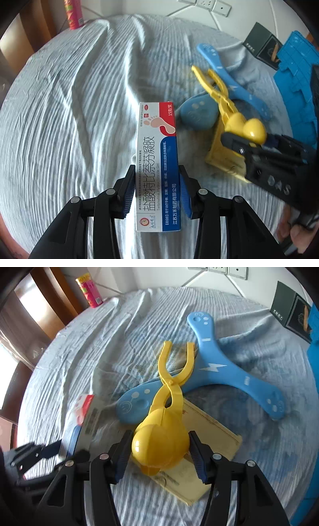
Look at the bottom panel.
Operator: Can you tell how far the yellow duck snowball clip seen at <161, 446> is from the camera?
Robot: Depth: 8.8 centimetres.
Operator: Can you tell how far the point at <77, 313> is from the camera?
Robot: Depth: 45.1 centimetres.
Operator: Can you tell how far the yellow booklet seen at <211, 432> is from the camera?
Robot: Depth: 12.8 centimetres.
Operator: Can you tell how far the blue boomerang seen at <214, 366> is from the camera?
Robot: Depth: 15.6 centimetres.
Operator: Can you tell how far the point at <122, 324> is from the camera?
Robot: Depth: 25.7 centimetres.
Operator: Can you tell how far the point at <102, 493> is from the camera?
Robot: Depth: 4.4 centimetres.
